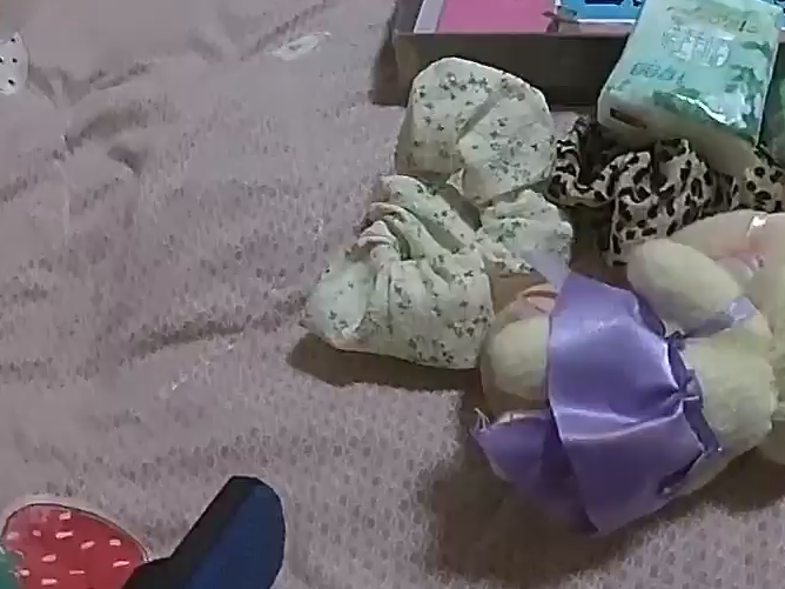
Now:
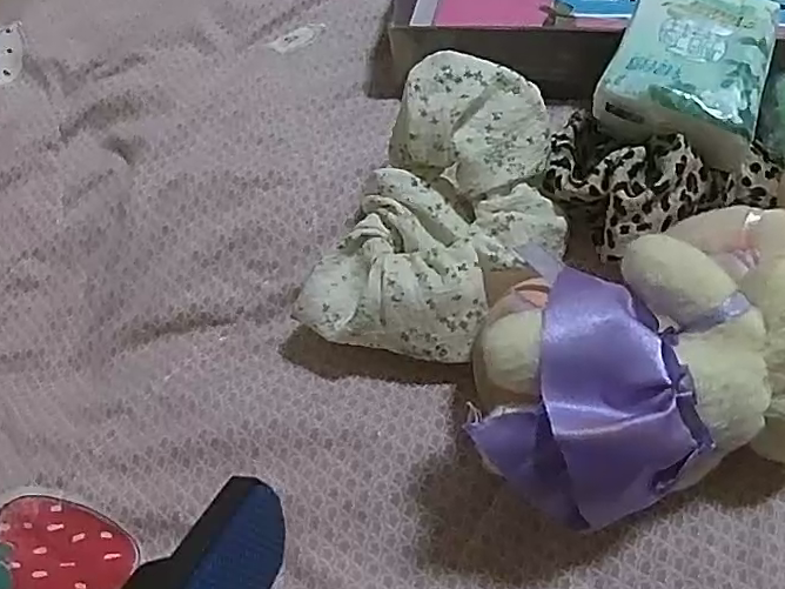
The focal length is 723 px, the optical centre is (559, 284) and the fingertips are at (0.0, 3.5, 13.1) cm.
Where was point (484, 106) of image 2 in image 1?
[489, 113]
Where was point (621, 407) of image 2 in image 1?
[628, 412]
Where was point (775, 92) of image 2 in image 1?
[778, 96]
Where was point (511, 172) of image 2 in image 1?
[517, 178]
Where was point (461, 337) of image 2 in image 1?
[468, 344]
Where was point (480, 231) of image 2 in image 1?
[487, 238]
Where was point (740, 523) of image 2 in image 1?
[747, 527]
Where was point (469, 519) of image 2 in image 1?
[477, 524]
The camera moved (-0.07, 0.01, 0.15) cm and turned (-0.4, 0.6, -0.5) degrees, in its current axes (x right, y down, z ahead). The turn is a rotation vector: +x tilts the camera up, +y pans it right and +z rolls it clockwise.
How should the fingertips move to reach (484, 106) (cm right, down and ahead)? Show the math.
In image 1: (489, 113)
Lens distortion: small
Without the rotation = (489, 113) rotated by (0.4, -0.6, 0.5) degrees = (483, 107)
Parallax in x = 483 − 484 = -1 px, too small to triangulate
Estimated depth ≈ 22.5 cm
Right of the camera ≈ -2.4 cm
Down from the camera ≈ -5.7 cm
Offset = (right, down, depth) − fingertips = (-2.4, -5.7, 22.5) − (0.0, 3.5, 13.1) = (-2.4, -9.2, 9.4) cm
Would closing now pinch that exact spot? no
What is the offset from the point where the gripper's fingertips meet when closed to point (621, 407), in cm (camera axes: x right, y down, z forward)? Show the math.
In image 1: (628, 412)
Lens distortion: small
Without the rotation = (628, 412) rotated by (0.4, -0.6, 0.5) degrees = (619, 407)
Parallax in x = 619 − 621 = -2 px, too small to triangulate
Estimated depth ≈ 15.9 cm
Right of the camera = (x − centre x) × depth / focal length = (621 − 559) × 15.9 / 723 = 1.4 cm
Down from the camera = (y − centre y) × depth / focal length = (407 − 284) × 15.9 / 723 = 2.7 cm
Offset = (right, down, depth) − fingertips = (1.4, 2.7, 15.9) − (0.0, 3.5, 13.1) = (1.4, -0.8, 2.8) cm
Would closing now pinch that exact spot? no
